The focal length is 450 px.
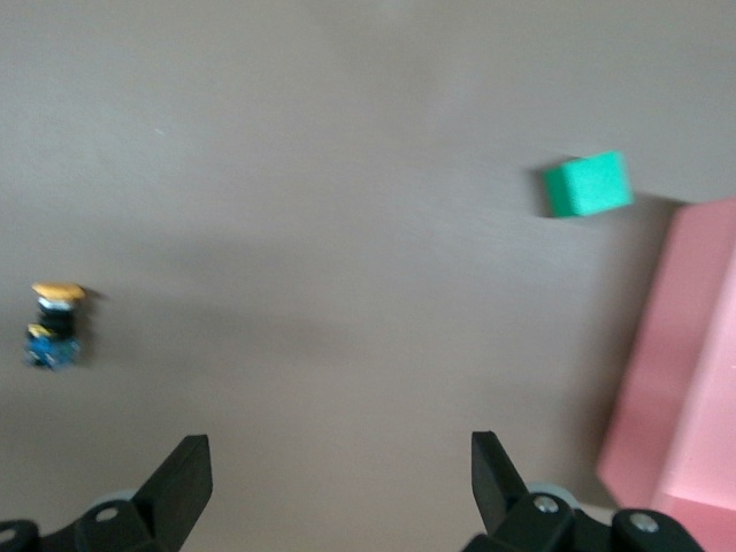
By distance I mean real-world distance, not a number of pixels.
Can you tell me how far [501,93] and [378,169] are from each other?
0.141 m

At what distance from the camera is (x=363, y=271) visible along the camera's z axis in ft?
1.479

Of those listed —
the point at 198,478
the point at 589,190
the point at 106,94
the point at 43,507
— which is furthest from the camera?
the point at 43,507

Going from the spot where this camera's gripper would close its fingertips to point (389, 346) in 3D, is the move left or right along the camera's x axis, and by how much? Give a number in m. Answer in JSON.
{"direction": "right", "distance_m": 0.030}

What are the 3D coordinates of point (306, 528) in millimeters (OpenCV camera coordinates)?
(-70, 272, 479)

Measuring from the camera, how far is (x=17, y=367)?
45.5 cm

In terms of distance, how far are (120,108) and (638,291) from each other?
1.809 ft

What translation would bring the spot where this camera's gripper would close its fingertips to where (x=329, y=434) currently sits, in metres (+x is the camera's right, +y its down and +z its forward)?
(-0.033, 0.105, 0.305)

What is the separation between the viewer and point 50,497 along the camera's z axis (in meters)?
0.470

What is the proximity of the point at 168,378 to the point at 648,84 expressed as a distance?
0.568 meters

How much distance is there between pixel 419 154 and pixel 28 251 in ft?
1.324

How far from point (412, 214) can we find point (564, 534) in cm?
37.0

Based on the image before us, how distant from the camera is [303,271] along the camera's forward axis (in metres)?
0.450

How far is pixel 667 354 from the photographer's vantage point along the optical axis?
402 millimetres

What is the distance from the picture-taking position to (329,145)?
43.7cm

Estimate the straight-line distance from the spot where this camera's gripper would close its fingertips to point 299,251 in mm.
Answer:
303

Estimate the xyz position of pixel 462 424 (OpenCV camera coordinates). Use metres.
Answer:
(0.097, 0.156, 0.469)

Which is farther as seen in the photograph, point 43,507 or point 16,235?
point 43,507

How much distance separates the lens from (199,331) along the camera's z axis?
45.5cm

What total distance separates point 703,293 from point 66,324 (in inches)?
22.92

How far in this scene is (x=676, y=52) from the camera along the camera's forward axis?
17.03 inches

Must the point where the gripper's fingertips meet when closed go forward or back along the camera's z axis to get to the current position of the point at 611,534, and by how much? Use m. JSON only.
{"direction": "back", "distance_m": 0.065}

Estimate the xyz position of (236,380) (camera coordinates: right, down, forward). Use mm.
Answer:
(-139, 106, 461)

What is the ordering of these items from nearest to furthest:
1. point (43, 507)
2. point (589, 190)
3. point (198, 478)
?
point (198, 478) < point (589, 190) < point (43, 507)

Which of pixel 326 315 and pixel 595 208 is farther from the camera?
pixel 326 315

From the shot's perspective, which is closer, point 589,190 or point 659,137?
point 589,190

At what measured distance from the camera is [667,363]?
399 mm
